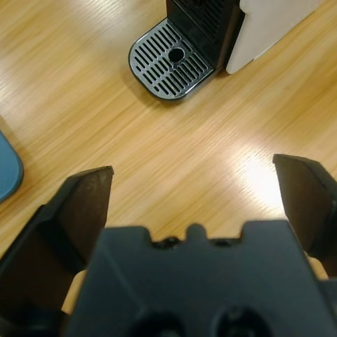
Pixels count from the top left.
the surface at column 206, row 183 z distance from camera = 25.7 cm
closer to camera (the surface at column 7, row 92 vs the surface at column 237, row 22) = The surface at column 237, row 22
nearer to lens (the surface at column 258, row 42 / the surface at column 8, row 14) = The surface at column 258, row 42
